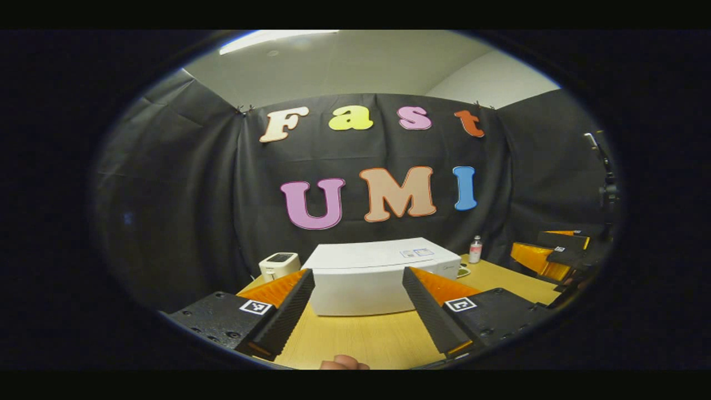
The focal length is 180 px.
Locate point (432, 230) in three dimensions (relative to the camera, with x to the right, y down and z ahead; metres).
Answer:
(0.385, 0.155, 0.827)

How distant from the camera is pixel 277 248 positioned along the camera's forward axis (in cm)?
77.9

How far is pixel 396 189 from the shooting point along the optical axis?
2.633ft

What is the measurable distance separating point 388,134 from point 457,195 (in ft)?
1.627

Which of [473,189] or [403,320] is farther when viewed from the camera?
[473,189]

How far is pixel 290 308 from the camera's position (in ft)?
0.262

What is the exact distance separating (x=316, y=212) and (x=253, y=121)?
2.243 feet

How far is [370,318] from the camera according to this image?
377 mm

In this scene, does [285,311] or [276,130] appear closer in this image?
[285,311]

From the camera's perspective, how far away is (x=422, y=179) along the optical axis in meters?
0.813

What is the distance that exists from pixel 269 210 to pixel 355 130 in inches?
23.71

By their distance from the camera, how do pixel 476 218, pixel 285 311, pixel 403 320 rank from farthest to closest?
pixel 476 218, pixel 403 320, pixel 285 311

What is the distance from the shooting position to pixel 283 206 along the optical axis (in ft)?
2.559

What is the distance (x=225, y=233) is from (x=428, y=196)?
1030 millimetres

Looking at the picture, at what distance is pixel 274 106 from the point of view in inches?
30.25

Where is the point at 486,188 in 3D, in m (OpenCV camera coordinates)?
(0.684, -0.091, 0.746)

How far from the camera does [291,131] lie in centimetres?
77.0

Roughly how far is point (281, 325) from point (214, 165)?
906mm

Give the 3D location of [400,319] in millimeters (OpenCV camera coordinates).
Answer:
(114, 340, 356)

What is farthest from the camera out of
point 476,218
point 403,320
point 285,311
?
point 476,218

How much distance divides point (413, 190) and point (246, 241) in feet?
2.898

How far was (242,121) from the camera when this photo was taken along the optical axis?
750 millimetres
